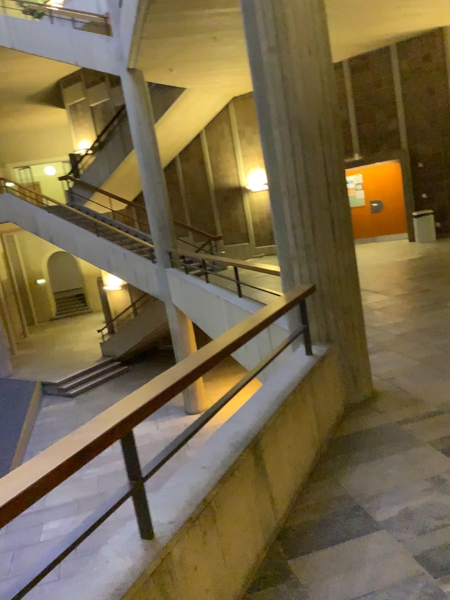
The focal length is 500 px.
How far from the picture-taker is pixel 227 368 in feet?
7.61

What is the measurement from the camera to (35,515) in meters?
1.26

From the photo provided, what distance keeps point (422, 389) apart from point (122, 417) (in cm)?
270

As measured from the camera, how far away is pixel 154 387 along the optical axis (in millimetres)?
1701

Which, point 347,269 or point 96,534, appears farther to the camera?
point 347,269

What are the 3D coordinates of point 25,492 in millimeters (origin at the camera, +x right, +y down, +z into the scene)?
(-463, 465, 1165)

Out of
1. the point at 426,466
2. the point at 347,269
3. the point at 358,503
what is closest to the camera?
the point at 358,503

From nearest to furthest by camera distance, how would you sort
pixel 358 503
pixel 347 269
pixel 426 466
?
pixel 358 503 → pixel 426 466 → pixel 347 269

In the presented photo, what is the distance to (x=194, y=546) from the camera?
5.60 feet

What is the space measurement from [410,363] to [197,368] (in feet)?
8.89

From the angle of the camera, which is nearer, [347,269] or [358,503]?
[358,503]

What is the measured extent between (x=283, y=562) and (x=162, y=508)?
69 centimetres

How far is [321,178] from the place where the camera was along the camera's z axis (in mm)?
3205

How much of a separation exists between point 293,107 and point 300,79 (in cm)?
17

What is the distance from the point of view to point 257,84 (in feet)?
10.4

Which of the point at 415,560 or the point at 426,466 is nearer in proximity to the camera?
the point at 415,560

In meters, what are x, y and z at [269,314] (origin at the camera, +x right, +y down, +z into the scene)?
(0.23, 0.11, 2.55)

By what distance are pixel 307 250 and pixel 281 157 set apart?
24.8 inches

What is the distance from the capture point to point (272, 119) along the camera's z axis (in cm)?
319

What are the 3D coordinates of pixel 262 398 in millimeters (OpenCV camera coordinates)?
(201, 547, 2594)

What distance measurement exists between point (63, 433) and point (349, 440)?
165cm

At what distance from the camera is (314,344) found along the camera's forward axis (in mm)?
3320

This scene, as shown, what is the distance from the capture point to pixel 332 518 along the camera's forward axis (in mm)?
2297
